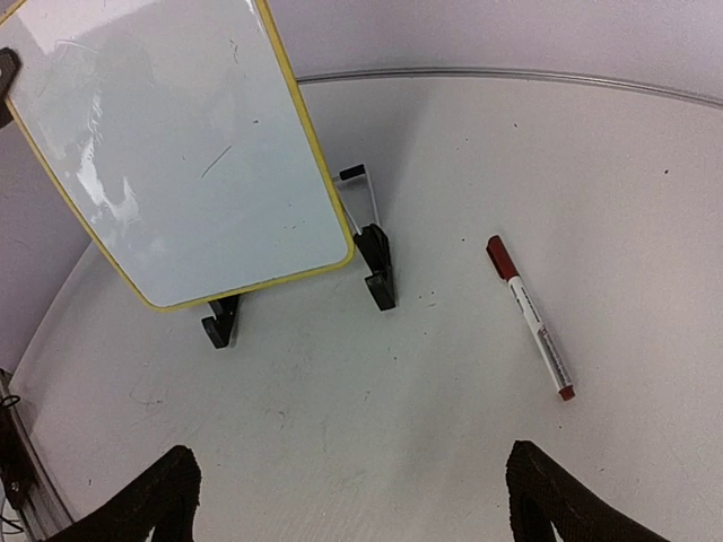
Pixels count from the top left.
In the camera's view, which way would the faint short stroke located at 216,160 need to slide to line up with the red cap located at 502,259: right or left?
Right

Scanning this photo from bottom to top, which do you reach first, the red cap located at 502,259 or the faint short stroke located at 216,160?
The red cap

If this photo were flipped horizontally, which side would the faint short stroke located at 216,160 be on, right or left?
Right

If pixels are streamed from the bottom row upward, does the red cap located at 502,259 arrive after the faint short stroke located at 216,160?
No

